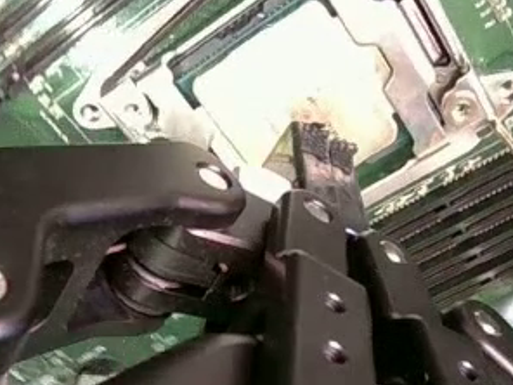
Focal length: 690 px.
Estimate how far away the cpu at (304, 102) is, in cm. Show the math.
True size ≈ 4.3 cm
Edge pixels: (237, 150), (378, 51)
Apparent size = √((378 - 237)² + (150 - 51)²) = 172 px
Depth = focal length × true size / apparent size = 690 × 4.3 / 172 = 17.2 cm
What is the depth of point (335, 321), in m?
0.10
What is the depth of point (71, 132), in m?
0.19
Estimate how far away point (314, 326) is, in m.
0.09
